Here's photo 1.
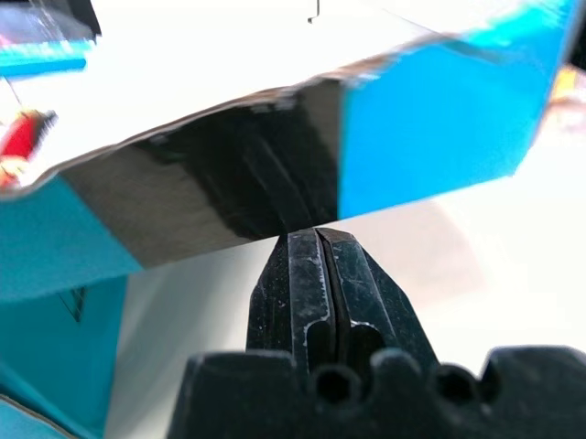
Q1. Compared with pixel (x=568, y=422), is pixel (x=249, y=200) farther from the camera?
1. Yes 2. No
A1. 1

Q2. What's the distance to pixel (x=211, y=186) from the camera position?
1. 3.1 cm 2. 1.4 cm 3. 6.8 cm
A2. 3

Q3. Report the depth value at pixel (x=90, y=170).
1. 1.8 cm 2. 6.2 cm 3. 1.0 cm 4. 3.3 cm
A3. 2

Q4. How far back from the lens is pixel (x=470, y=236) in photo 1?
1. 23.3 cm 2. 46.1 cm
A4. 1

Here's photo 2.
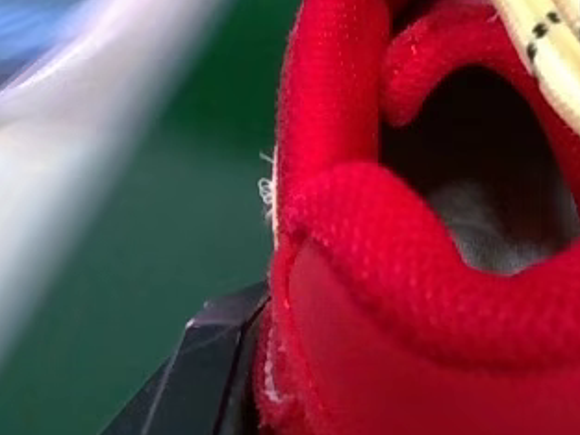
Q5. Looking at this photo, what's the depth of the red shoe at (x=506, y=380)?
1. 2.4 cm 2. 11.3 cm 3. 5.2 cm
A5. 3

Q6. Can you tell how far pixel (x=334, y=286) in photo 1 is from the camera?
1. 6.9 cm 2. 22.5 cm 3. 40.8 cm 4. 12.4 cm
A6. 1

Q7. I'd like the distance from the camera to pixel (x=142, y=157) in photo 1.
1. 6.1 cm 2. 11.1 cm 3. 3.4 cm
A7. 1

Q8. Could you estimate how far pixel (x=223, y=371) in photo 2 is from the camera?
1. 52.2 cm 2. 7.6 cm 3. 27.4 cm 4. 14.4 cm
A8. 2

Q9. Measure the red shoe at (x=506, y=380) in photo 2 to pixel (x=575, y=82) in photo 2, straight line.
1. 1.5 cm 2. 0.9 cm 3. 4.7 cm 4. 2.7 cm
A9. 4

